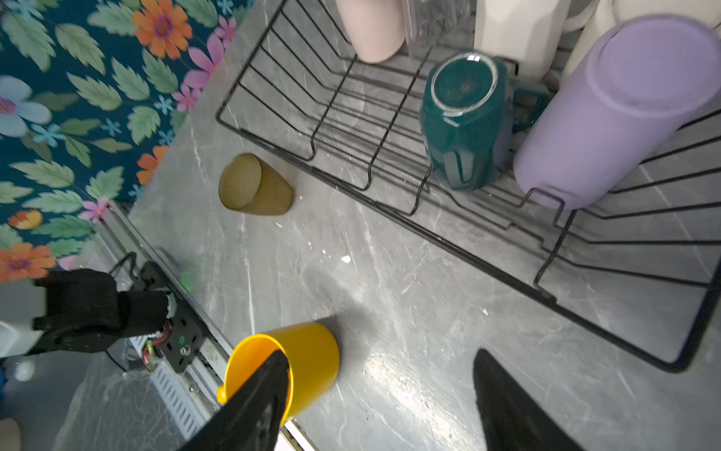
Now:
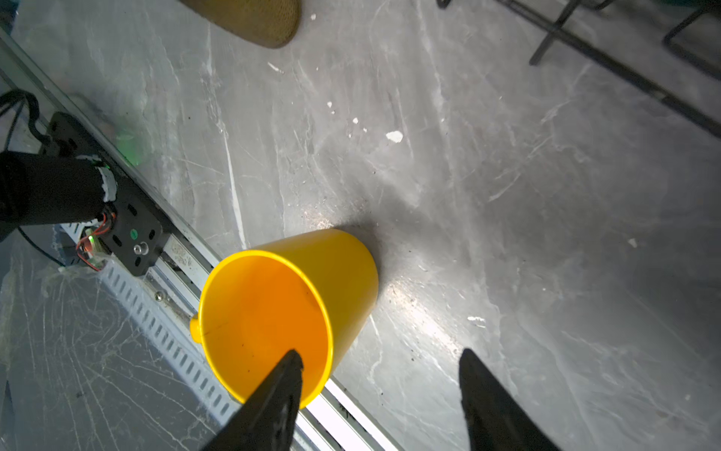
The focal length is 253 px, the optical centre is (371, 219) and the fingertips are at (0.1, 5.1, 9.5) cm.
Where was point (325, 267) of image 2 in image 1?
[304, 346]
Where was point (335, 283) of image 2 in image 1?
[310, 359]
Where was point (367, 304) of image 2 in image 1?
[331, 376]
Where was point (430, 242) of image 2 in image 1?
[371, 324]
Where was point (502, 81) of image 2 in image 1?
[399, 224]
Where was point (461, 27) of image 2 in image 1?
[376, 198]
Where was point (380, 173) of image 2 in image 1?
[339, 282]
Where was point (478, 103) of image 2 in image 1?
[388, 237]
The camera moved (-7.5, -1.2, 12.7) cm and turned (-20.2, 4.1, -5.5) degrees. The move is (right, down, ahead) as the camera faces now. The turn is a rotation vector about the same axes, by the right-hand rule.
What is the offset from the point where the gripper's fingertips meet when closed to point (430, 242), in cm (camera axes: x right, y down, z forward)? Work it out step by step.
In image 1: (371, 324)
Lens distortion: small
With the camera's turn undone = (371, 324) rotated by (20.2, -4.1, 5.5) degrees = (348, 228)
Disparity in x = 348 - 430 = -82 px
Pixels from centre = 348 - 371 = -23 px
Depth = (focal length * move right - pixels from centre * move ahead) / disparity = (253 * (-7.5) - (-23) * 12.7) / (-82) = (-1897.5 - (-292.1)) / (-82) = -1605.4 / (-82) = 19.6 cm
Right of the camera ≈ 4.5 cm
Down from the camera ≈ 1.6 cm
Offset = (right, down, depth) - fingertips = (4.5, 1.6, 19.6) - (0.1, 5.1, 9.5) = (4.4, -3.5, 10.1) cm
Would the fingertips close on that exact spot? no
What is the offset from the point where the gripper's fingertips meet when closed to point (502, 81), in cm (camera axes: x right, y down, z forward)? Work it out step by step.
In image 1: (399, 224)
Lens distortion: small
With the camera's turn undone = (399, 224) rotated by (20.2, -4.1, 5.5) degrees = (386, 134)
Disparity in x = 386 - 502 = -116 px
Pixels from centre = 386 - 371 = 15 px
Depth = (focal length * move right - pixels from centre * move ahead) / disparity = (253 * (-7.5) - 15 * 12.7) / (-116) = (-1897.5 - 190.5) / (-116) = -2088 / (-116) = 18.0 cm
Right of the camera ≈ 9.2 cm
Down from the camera ≈ -9.2 cm
Offset = (right, down, depth) - fingertips = (9.2, -9.2, 18.0) - (0.1, 5.1, 9.5) = (9.1, -14.3, 8.5) cm
Would the fingertips close on that exact spot? no
